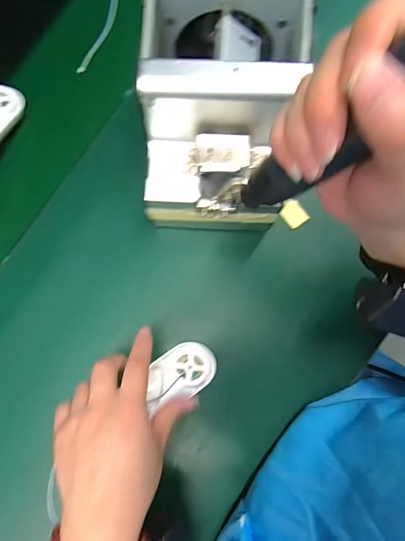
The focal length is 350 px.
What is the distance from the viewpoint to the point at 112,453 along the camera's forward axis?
0.241 m

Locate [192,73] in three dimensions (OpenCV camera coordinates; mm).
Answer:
(-9, -139, 274)

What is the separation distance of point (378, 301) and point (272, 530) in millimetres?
200

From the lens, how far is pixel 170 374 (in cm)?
34.2

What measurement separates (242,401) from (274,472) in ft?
0.258

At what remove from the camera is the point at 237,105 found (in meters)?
0.292

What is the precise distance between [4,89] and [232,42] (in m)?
0.276

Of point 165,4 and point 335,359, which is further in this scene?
point 335,359

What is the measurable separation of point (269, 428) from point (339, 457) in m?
0.094

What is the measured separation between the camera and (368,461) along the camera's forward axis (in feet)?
0.840

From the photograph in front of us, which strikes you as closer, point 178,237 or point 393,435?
point 393,435

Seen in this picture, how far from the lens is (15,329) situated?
1.273 ft

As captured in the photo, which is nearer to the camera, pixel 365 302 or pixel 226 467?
pixel 365 302

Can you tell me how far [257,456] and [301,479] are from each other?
7.7 cm

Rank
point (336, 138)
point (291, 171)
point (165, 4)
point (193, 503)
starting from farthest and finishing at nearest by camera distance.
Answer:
point (193, 503), point (165, 4), point (291, 171), point (336, 138)

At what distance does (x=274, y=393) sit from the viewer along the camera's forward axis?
37.6cm

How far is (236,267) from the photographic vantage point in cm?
39.8

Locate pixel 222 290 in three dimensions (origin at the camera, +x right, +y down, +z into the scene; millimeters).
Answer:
(21, 24, 397)

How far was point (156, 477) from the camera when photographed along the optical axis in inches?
9.92

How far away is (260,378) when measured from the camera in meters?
0.381

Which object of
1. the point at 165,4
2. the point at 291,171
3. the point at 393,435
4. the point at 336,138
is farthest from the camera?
the point at 165,4

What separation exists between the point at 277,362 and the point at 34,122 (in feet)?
1.308

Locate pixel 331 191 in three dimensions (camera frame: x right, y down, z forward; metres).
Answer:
(0.080, -0.047, 0.234)
